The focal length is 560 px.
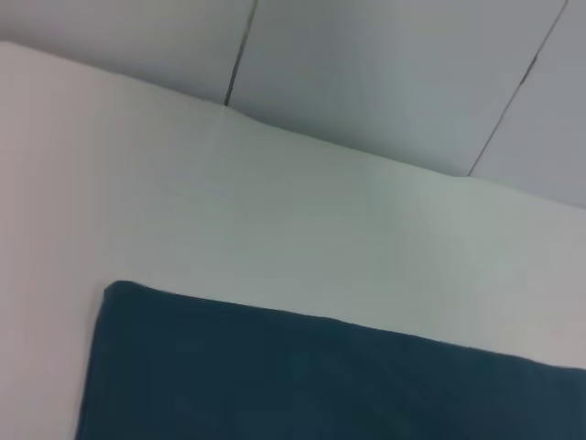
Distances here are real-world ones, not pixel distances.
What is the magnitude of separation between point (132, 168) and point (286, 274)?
7.83 inches

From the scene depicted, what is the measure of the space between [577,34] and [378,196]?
0.37 metres

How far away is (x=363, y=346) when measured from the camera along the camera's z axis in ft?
1.49

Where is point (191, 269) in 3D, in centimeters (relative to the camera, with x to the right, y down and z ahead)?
(-7.9, 3.8, 46.6)

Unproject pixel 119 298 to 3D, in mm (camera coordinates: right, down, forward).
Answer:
(-120, 54, 404)

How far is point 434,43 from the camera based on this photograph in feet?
2.51

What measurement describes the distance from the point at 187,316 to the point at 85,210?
14.7 centimetres

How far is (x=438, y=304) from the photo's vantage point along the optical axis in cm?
54.4

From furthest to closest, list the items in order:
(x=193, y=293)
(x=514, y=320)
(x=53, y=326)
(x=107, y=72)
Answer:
(x=107, y=72), (x=514, y=320), (x=193, y=293), (x=53, y=326)

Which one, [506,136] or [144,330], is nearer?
[144,330]

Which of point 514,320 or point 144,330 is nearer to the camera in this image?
point 144,330

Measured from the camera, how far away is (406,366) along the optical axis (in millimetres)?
450

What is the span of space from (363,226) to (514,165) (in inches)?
15.07

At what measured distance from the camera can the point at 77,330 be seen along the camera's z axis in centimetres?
37.5

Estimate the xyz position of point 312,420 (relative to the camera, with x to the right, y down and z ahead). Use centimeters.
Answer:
(1.7, 13.1, 37.4)

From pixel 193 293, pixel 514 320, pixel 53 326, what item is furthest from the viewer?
pixel 514 320

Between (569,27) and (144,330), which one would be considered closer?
(144,330)

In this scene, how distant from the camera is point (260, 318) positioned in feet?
1.44

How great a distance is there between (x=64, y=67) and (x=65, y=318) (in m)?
0.45

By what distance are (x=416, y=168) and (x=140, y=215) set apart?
46.7 cm

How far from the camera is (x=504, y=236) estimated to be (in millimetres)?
731

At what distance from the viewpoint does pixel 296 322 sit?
45.0cm

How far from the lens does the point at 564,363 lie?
532 millimetres
